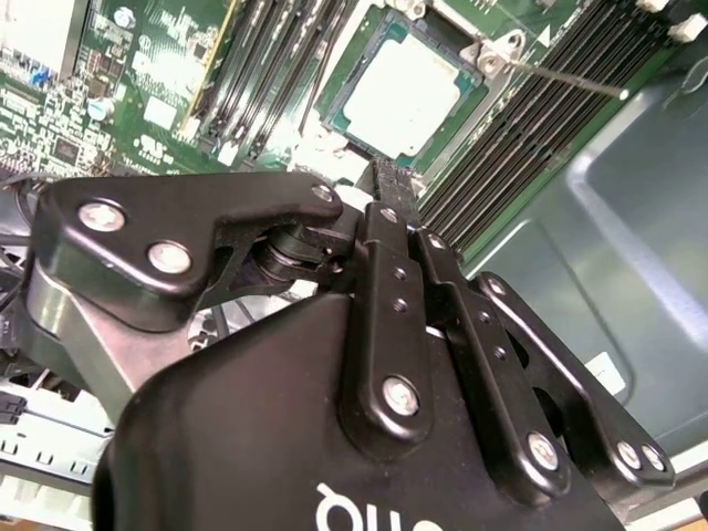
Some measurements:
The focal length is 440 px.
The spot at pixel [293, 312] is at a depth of 83 millimetres.
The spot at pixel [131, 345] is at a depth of 70 millimetres.
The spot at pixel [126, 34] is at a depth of 194 millimetres.
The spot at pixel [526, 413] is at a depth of 79 millimetres.
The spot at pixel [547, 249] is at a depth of 214 millimetres.
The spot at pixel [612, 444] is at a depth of 90 millimetres.
